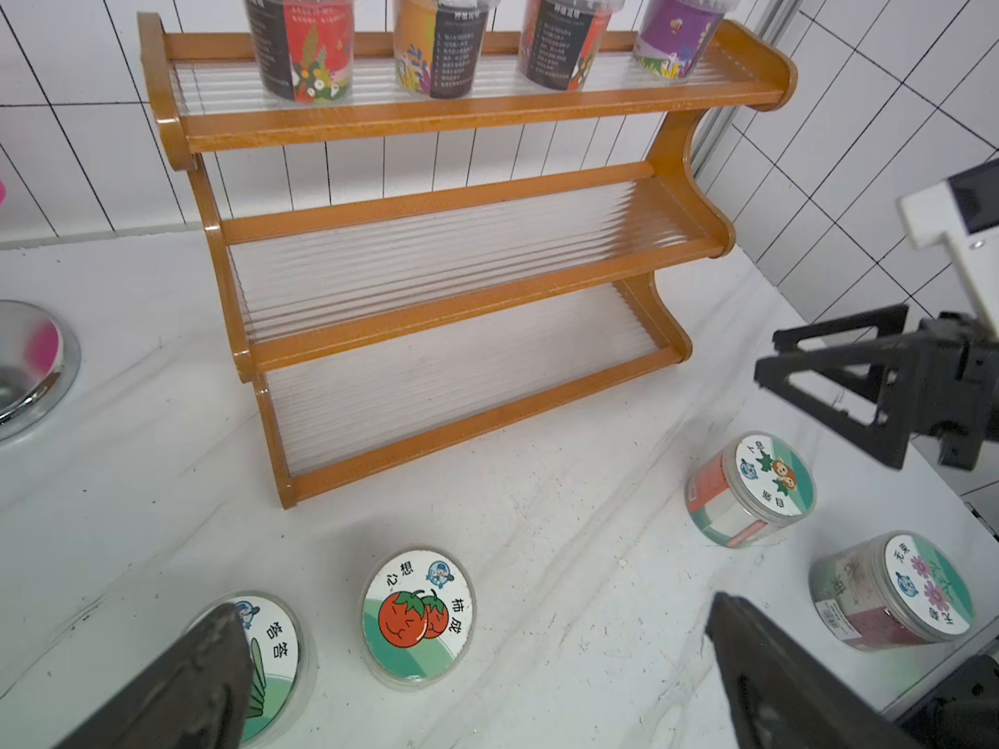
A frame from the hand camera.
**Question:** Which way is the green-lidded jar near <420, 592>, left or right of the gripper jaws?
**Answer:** left

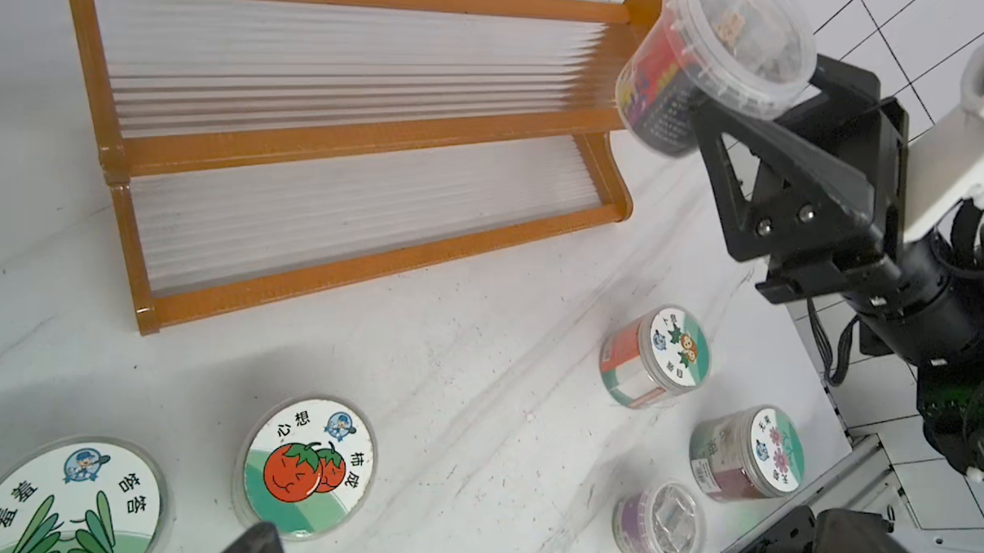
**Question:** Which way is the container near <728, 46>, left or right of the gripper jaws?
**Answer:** right

